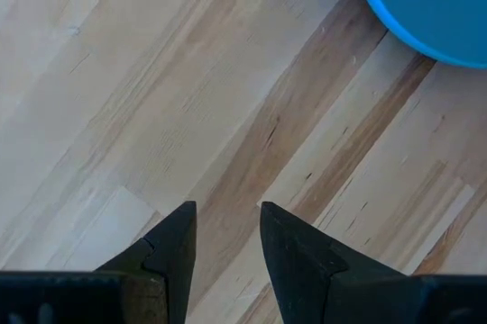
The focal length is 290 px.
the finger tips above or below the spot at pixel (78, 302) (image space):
Above.
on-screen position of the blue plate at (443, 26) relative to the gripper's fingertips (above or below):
Above.
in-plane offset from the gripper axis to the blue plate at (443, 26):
160mm to the right / 78mm up.
